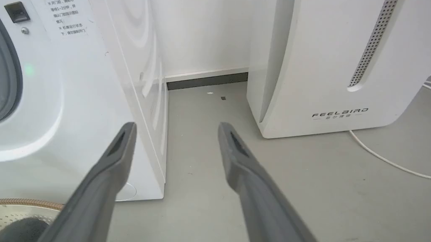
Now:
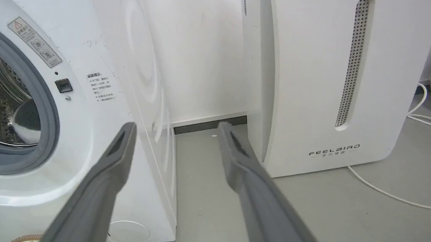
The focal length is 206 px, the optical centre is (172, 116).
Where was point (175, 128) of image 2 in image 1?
[168, 84]
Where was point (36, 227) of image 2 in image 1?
[14, 183]
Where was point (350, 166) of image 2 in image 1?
[351, 131]
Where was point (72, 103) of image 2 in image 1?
[31, 38]
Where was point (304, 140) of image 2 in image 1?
[310, 101]
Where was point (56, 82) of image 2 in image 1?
[7, 7]
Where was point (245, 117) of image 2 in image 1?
[245, 74]
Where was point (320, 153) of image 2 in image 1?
[325, 115]
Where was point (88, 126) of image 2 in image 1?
[56, 70]
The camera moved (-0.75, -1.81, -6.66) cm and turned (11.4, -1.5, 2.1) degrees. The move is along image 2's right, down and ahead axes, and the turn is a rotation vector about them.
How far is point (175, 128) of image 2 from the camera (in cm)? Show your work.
Same point in image 1: (168, 84)
Lens distortion: small
With the camera's turn undone = (168, 84) rotated by (-11.4, 1.5, -2.1) degrees = (173, 125)
Parallax in y = 125 - 128 = -3 px, too small to triangulate
Estimated depth ≈ 98.7 cm
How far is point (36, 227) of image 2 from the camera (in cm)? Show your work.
Same point in image 1: (14, 183)
Lens distortion: small
With the camera's turn undone = (14, 183) rotated by (-11.4, 1.5, -2.1) degrees = (12, 237)
Parallax in x = 12 - 36 = -24 px
Pixels from centre = 12 - 172 = -160 px
Depth = (focal length · move right - pixels from centre · move ahead) / parallax = (206 · (-0.75) - (-160) · (-6.66)) / (-24) = (-154.5 - 1065.6) / (-24) = -1220.1 / (-24) = 50.8 cm
